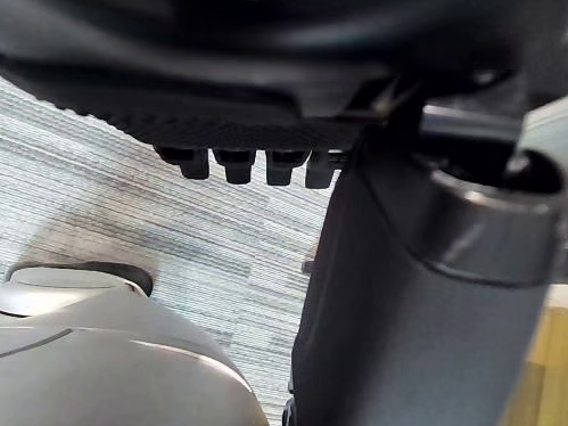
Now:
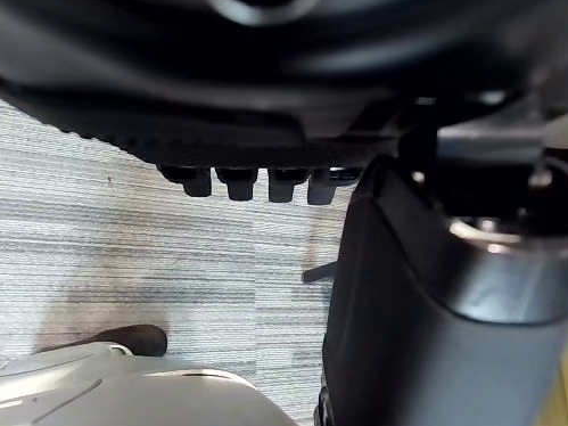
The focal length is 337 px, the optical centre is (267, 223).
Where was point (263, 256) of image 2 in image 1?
[270, 235]
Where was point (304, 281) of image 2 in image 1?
[303, 271]
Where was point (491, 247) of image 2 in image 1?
moved
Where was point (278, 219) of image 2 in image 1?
[295, 201]
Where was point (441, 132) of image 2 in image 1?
moved
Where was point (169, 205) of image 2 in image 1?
hidden
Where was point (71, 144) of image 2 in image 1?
hidden
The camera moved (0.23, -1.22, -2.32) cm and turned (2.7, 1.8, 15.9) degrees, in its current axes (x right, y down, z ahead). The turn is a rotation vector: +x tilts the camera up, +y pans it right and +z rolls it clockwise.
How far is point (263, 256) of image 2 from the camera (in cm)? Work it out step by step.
In image 1: (270, 235)
Lens distortion: small
Without the rotation = (270, 235) rotated by (-2.7, -1.8, -15.9) degrees = (265, 251)
Shift in y = 251 - 256 = -5 px, too small to triangulate
Estimated depth ≈ 61.1 cm
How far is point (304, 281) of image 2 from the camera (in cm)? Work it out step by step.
In image 1: (303, 271)
Lens distortion: small
Without the rotation = (303, 271) rotated by (-2.7, -1.8, -15.9) degrees = (307, 277)
Shift in y = 277 - 281 = -4 px, too small to triangulate
Estimated depth ≈ 63.0 cm
